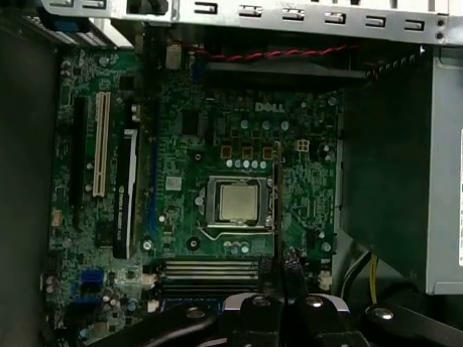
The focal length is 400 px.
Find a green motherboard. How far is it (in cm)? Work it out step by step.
Pixel: (174, 190)
Edge pixels: (54, 188), (334, 205)
Size in pixels = sqrt((334 - 54)^2 + (205 - 188)^2) = 281 px
Actual size: about 24.2 cm
Depth = focal length * actual size / size in pixels = 400 * 24.2 / 281 = 34.4 cm
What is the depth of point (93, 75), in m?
0.341
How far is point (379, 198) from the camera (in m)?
0.288
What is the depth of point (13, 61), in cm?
26.5
